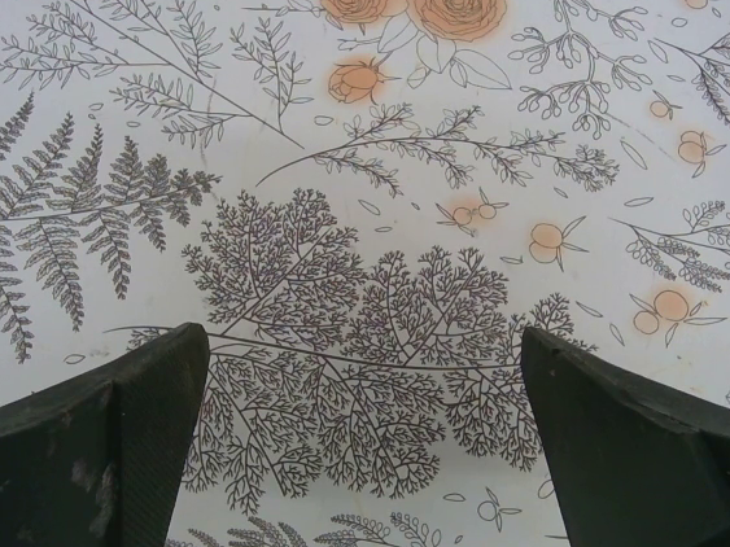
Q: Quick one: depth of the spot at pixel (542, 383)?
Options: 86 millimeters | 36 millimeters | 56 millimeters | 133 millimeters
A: 133 millimeters
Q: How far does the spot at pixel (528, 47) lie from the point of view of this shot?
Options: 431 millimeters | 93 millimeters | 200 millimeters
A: 200 millimeters
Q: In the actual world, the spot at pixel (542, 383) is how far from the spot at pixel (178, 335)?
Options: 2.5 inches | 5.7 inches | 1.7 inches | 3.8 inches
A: 3.8 inches
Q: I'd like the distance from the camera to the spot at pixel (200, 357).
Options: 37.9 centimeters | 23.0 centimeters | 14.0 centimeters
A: 14.0 centimeters
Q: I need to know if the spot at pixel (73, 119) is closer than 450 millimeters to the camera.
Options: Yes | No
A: Yes
